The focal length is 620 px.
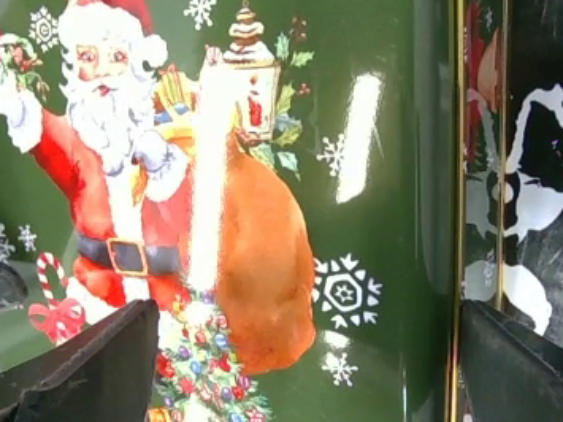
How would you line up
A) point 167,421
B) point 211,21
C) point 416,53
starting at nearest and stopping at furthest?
point 416,53
point 211,21
point 167,421

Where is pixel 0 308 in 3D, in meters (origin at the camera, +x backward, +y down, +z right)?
(-0.198, 0.031, -0.088)

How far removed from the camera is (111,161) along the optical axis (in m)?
0.168

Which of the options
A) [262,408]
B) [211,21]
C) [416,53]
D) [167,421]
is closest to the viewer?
[416,53]

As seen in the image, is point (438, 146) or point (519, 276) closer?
point (438, 146)

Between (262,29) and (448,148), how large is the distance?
0.046 m

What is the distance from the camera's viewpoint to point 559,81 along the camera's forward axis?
0.162 meters

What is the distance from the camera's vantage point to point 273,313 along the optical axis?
0.149 meters

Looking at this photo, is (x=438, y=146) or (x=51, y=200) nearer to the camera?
(x=438, y=146)

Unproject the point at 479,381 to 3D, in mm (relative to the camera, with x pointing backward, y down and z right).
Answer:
(-126, 35, 41)

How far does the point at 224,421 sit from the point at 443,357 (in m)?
0.066

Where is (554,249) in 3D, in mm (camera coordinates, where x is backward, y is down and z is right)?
(-176, 11, 79)

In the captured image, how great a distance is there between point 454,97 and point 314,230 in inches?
1.61

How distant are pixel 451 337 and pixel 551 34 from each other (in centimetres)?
8.4

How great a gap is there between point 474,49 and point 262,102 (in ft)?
0.161

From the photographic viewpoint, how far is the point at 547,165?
17.0cm

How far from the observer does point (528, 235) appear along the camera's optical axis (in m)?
0.179

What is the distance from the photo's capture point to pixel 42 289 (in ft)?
0.661

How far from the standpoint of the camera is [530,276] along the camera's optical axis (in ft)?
0.597

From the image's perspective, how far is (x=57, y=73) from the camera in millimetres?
171

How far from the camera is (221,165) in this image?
148 mm

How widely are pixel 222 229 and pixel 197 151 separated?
0.064ft

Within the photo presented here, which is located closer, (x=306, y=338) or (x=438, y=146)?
(x=438, y=146)
